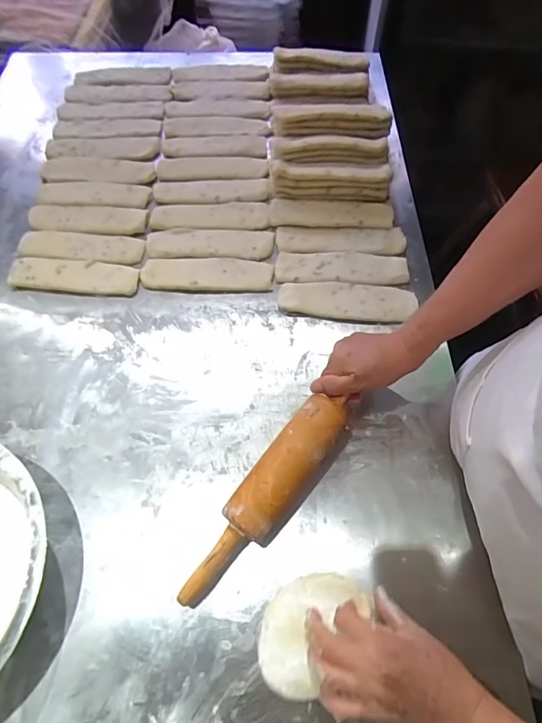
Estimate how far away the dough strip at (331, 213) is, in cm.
72.9
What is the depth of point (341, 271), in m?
0.678
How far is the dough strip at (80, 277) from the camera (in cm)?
66.9
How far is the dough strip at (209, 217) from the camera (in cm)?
73.4
